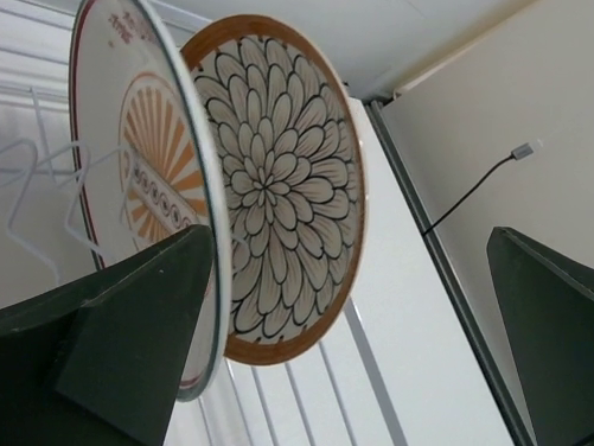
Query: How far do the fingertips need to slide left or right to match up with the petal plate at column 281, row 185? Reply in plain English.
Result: Close to 4.2 cm left.
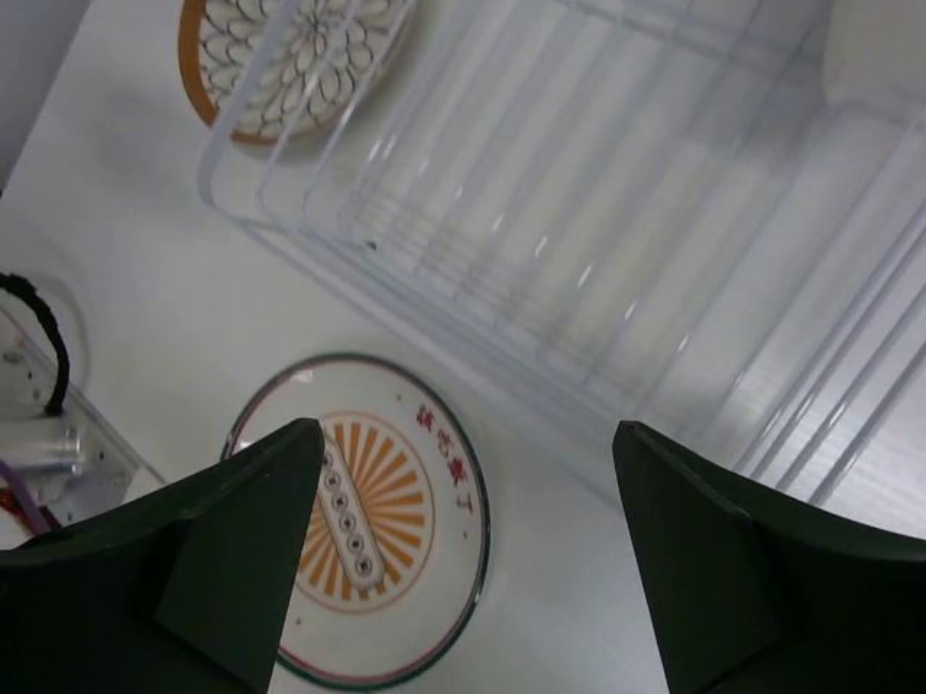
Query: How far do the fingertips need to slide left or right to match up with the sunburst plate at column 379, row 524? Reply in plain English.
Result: Close to 5.3 cm left.
